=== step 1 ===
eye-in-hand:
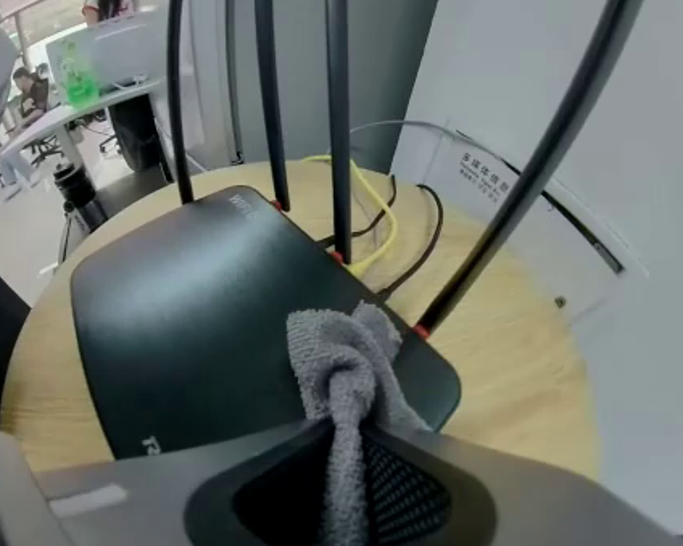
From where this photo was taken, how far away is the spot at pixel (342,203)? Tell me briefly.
It's about 162 mm away.
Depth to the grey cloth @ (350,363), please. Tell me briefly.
That's 107 mm.
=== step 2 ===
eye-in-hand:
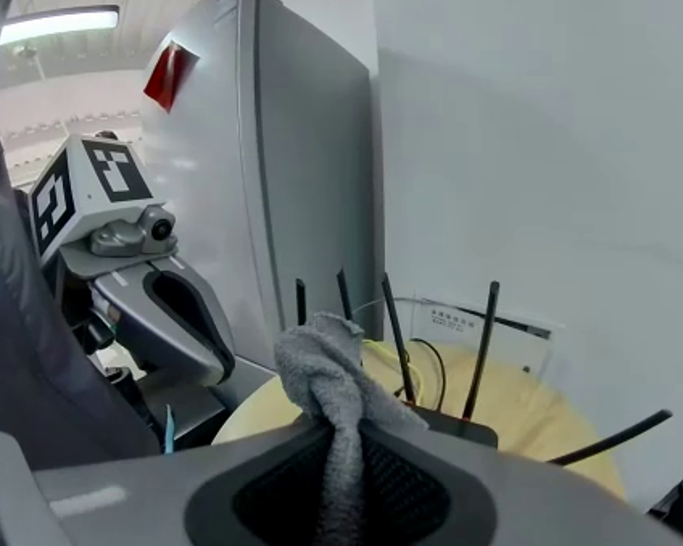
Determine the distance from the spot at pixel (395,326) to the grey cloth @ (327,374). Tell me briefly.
Best guess: 226 mm.
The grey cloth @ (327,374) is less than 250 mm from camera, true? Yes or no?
Yes
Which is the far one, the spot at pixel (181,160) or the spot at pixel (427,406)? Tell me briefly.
The spot at pixel (181,160) sits farther back.
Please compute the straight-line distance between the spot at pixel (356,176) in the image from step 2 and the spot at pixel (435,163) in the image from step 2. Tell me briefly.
I'd say 302 mm.
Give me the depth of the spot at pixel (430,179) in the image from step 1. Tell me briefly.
That's 394 mm.
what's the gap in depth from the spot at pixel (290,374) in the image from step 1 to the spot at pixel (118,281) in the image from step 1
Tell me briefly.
Roughly 21 mm farther from the camera.
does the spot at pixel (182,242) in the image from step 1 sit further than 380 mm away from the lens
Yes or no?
No
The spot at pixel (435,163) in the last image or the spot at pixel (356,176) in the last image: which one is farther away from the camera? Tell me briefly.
The spot at pixel (356,176) in the last image sits farther back.
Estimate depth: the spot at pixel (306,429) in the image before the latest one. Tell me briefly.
Estimated at 86 mm.
